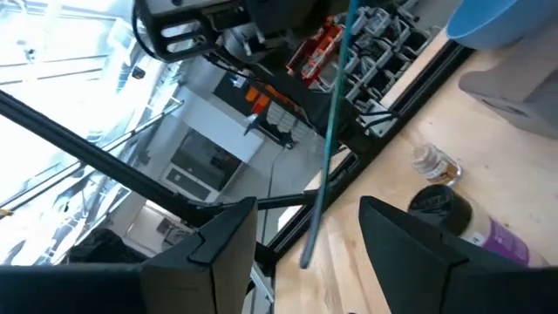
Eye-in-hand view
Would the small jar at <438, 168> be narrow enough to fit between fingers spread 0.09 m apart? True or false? true
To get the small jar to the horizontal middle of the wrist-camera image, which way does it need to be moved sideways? left
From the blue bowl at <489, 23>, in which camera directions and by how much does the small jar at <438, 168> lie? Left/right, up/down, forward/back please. 0.083 m left, then 0.197 m down, then 0.023 m back
